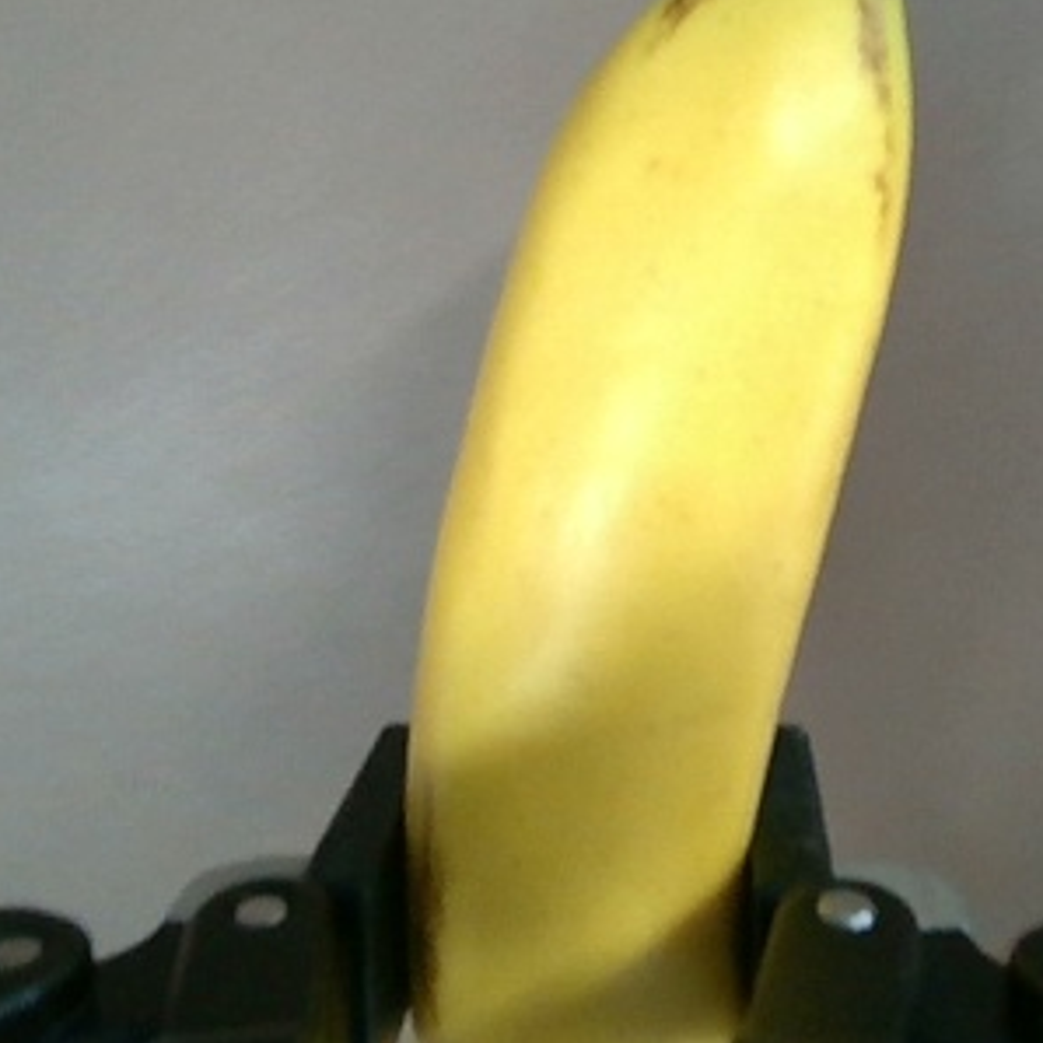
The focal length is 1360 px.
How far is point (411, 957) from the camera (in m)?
0.136
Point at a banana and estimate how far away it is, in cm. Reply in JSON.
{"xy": [680, 348], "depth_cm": 11.8}
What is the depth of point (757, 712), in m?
0.129
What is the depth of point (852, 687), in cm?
23.4
